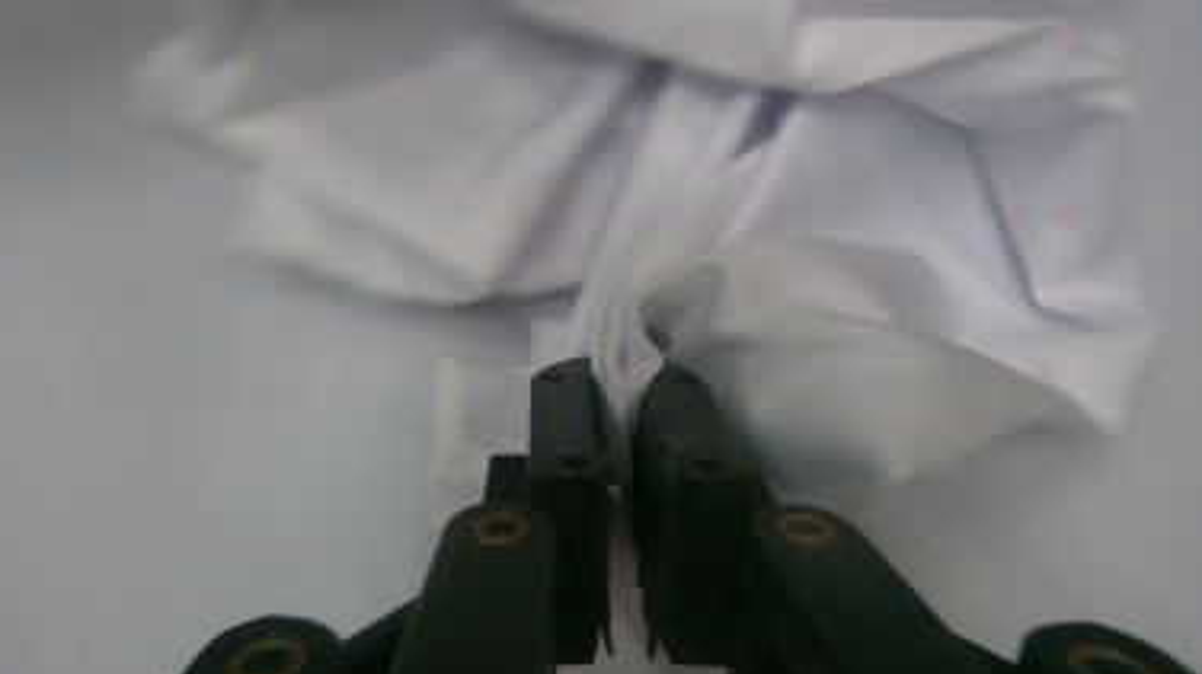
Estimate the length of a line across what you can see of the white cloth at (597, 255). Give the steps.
True span ≈ 16.4 cm
Edges: (279, 255), (1126, 255)
Span in the image = 1126 - 279 = 847 px
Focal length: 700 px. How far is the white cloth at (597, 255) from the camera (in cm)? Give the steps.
Depth = focal length * true span / span in the image = 700 * 16.4 / 847 = 13.6 cm
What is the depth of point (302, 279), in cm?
15.6
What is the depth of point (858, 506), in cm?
9.5
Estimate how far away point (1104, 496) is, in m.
0.12
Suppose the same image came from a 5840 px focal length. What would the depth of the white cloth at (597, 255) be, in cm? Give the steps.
Depth = focal length * true span / span in the image = 5840 * 16.4 / 847 = 113.1 cm
